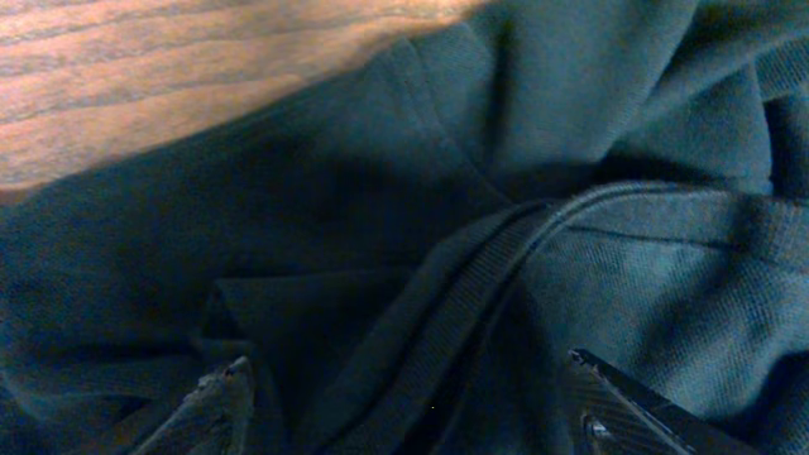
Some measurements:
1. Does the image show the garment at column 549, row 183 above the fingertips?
yes
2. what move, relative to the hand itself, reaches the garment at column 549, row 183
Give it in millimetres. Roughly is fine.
right by 45 millimetres, up by 28 millimetres, forward by 51 millimetres
